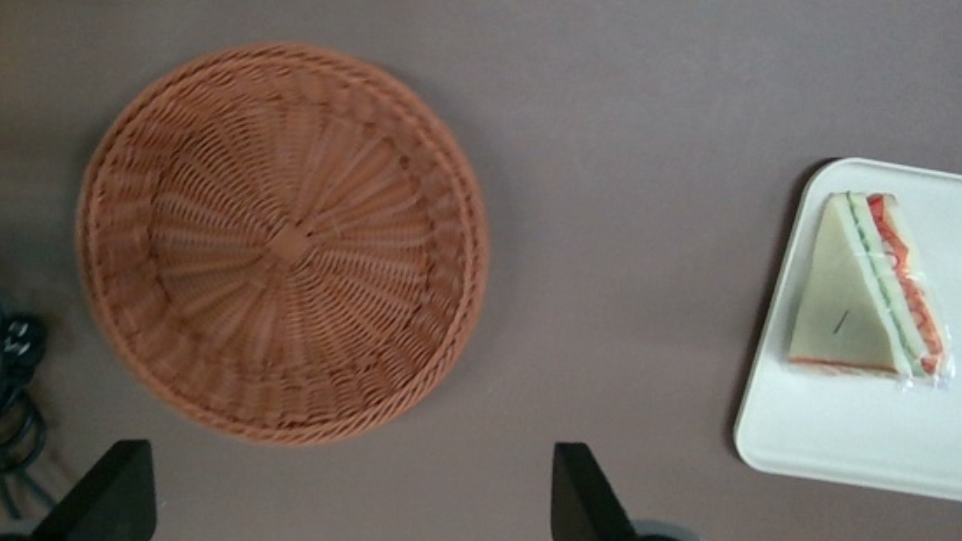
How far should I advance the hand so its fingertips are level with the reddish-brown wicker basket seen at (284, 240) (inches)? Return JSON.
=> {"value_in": 14.2}
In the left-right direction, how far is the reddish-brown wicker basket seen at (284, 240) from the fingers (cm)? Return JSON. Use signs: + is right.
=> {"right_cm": -8.1}
